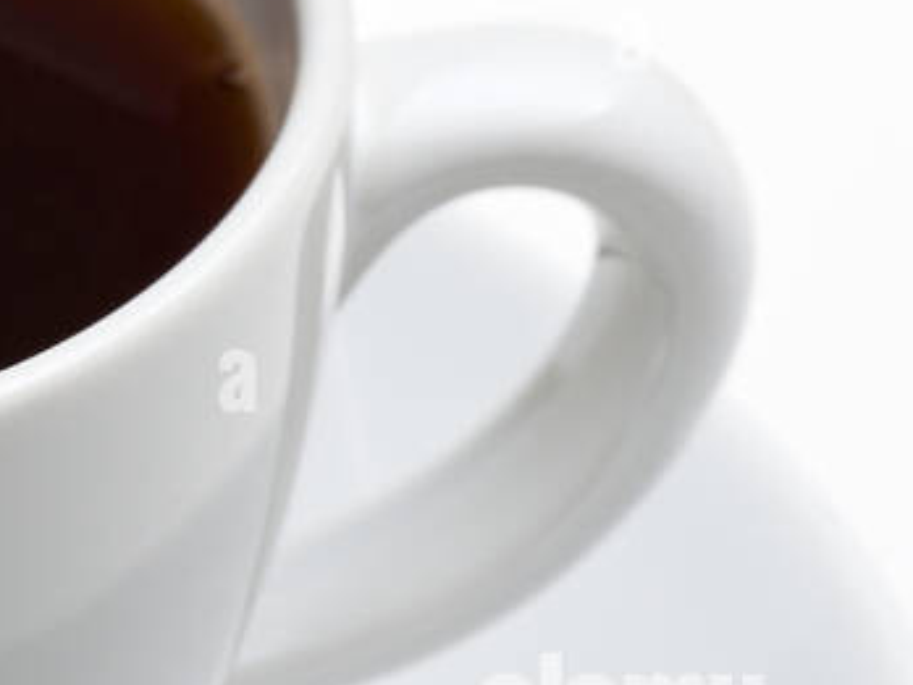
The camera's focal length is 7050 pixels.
<question>depth from camera for the coffee cup handle near (578, 387)
Give it in cm. Just the number.</question>
<answer>35.0</answer>
